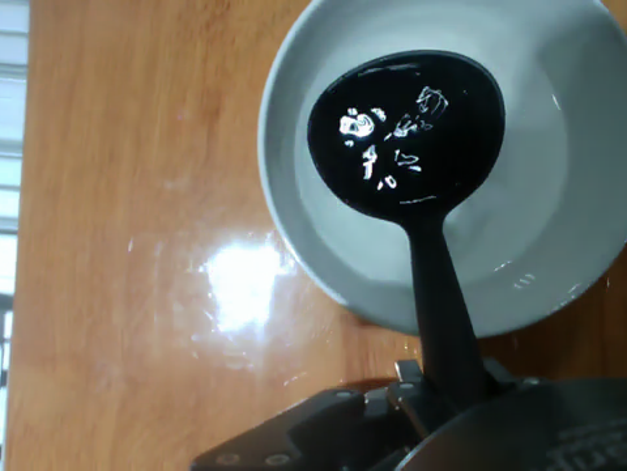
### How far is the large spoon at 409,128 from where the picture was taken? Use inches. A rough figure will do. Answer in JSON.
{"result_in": 9}

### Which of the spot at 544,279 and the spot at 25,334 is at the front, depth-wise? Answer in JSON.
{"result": "spot at 544,279"}

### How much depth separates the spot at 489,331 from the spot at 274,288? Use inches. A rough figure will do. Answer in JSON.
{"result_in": 4}

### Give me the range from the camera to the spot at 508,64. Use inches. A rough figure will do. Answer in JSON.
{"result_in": 13}

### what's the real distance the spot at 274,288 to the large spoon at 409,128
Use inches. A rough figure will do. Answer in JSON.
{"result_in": 7}

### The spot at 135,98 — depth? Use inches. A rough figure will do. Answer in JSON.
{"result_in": 15}

